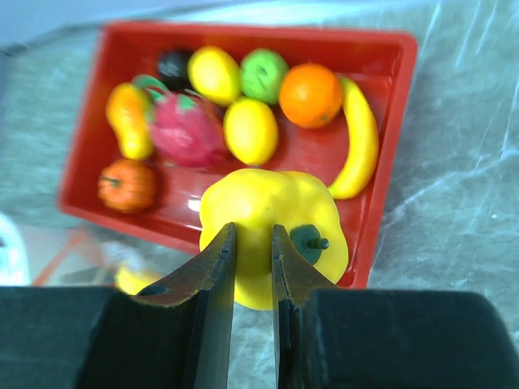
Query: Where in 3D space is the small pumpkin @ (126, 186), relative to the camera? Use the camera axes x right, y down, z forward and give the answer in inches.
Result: (-7.8, -0.3, 17.8)
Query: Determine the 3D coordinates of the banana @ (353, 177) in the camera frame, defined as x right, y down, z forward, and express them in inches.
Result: (4.1, -0.7, 14.9)
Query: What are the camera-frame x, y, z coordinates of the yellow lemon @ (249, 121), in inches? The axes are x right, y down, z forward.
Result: (-0.8, -3.5, 15.6)
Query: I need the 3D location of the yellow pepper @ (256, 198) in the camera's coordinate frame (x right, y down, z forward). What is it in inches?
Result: (-0.2, 0.1, 5.8)
